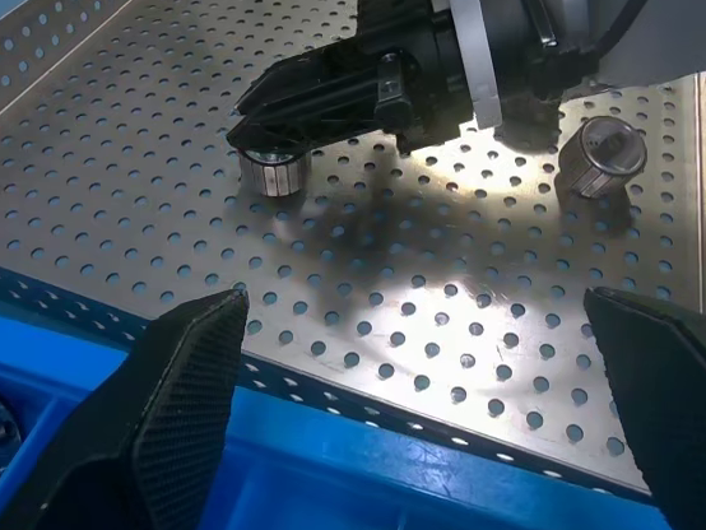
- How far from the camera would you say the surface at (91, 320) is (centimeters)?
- Approximately 22 cm.
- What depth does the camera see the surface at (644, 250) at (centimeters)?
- Looks like 23 cm.
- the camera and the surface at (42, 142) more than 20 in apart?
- no
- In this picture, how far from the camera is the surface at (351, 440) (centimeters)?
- 14 cm, roughly.
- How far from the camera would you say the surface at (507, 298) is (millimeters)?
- 220 mm.
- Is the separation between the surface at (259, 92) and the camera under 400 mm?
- yes
